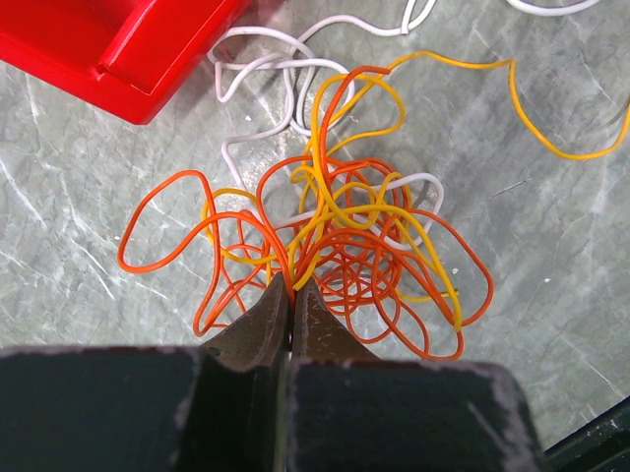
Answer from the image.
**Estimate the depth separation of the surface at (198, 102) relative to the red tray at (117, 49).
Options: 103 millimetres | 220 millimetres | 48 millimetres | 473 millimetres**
48 millimetres

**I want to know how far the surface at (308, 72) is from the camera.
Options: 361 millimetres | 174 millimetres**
174 millimetres

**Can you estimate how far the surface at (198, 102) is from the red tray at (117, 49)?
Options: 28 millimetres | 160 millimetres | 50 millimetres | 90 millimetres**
50 millimetres

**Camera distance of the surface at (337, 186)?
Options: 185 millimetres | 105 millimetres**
185 millimetres

